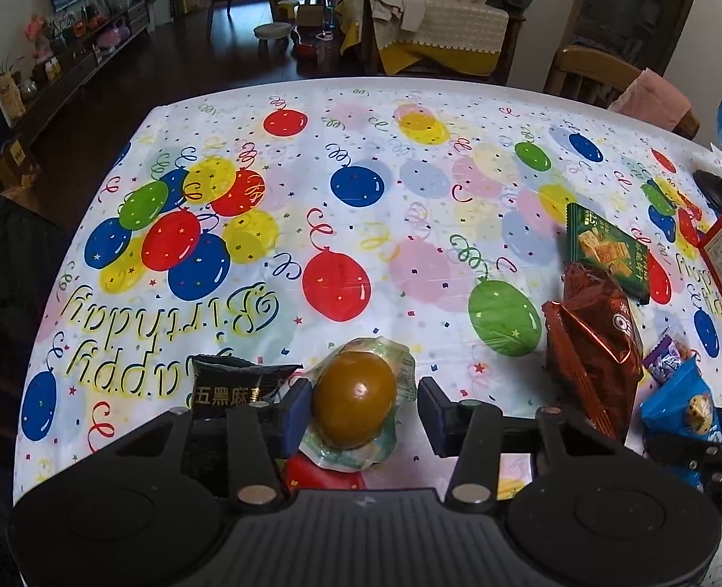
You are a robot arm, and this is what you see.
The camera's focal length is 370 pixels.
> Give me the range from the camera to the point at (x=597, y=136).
approximately 0.355 metres
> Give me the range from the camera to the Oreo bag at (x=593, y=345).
approximately 0.149 metres
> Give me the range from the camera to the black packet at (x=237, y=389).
approximately 0.149 metres
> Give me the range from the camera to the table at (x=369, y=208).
approximately 0.250 metres
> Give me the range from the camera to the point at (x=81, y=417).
approximately 0.155 metres
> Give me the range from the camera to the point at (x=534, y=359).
approximately 0.193 metres
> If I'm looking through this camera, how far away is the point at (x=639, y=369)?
approximately 0.140 metres
